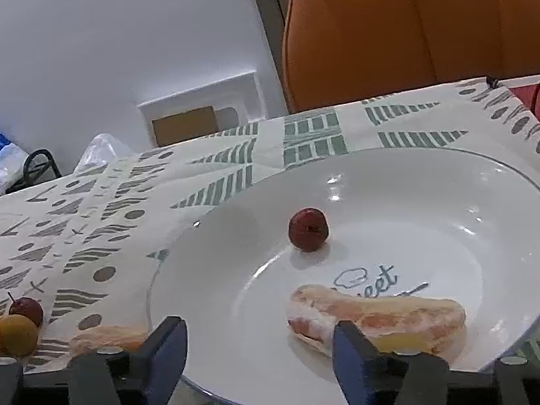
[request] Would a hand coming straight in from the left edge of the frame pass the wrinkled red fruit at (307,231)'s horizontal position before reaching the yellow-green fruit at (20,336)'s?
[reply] no
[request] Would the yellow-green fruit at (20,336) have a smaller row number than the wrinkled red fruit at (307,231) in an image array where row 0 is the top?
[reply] no
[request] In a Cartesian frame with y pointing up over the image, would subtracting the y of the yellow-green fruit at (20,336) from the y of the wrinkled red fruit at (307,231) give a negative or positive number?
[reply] positive
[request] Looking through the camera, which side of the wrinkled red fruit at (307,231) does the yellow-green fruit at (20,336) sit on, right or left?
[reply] left
